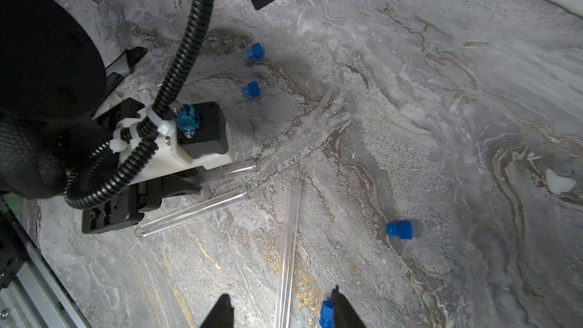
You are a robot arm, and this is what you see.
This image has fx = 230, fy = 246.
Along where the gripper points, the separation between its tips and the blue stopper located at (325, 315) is 0.075 m.
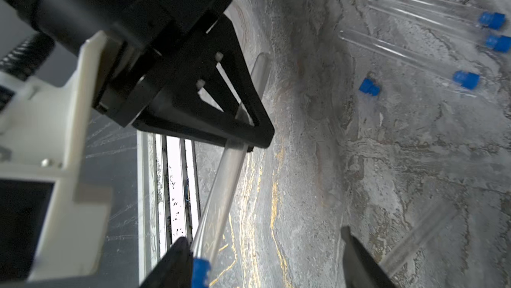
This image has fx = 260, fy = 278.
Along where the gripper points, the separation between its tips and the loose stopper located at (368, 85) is 0.213 m.
